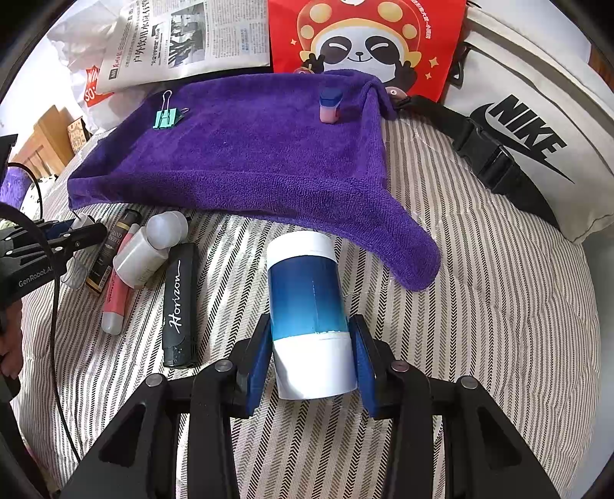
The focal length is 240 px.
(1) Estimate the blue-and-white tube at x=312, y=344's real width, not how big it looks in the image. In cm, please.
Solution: 3.1
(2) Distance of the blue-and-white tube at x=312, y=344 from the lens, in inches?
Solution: 3.5
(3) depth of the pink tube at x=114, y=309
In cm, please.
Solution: 11.5
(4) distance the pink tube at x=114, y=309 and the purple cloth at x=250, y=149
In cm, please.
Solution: 17.2
